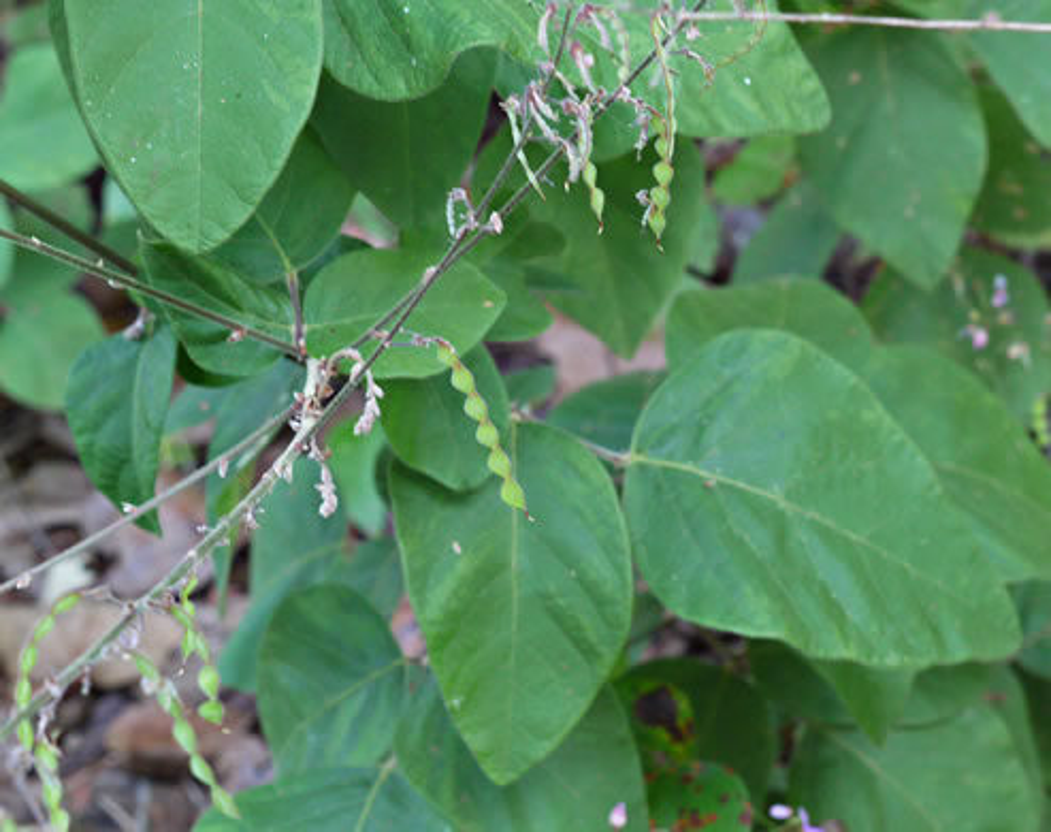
Looking at this picture, how long is the seed pod at (482, 425), in cm?
That's around 3.0 centimetres.
Looking at this picture, how long is the green seed pod chain at (661, 141), in cm?
That's around 3.6 centimetres.
